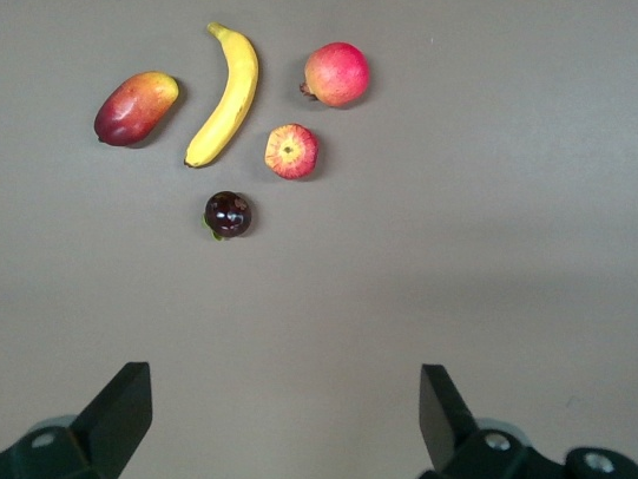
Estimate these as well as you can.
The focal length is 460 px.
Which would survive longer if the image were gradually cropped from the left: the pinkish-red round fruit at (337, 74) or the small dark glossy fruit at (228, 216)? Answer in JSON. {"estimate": "the pinkish-red round fruit"}
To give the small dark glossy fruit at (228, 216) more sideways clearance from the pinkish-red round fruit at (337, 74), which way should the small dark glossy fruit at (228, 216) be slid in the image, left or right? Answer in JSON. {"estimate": "left"}
